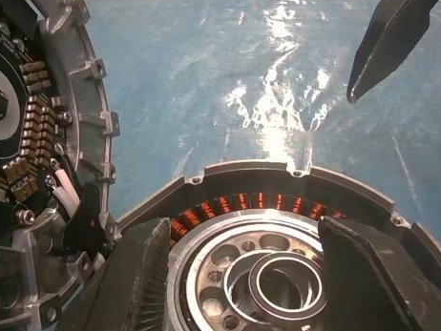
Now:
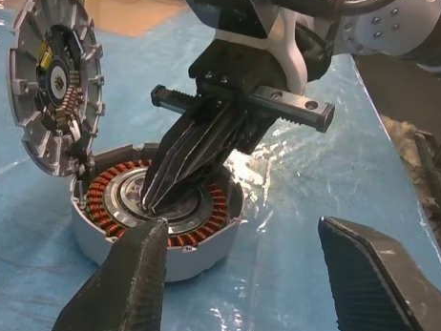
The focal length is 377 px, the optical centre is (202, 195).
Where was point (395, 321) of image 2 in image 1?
on the gripper
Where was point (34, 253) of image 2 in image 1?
out of view
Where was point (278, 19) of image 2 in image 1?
out of view
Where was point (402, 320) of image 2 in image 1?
on the gripper
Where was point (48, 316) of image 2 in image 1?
out of view
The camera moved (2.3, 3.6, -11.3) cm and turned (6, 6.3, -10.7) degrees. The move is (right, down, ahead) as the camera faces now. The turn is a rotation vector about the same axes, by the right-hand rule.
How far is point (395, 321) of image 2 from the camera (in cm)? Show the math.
Same point in image 1: it moves with the camera, so can't triangulate
Depth by eye ~ 6.6 cm
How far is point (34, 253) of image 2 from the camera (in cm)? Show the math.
Same point in image 1: out of view, so can't triangulate
Depth by eye ~ 19.4 cm
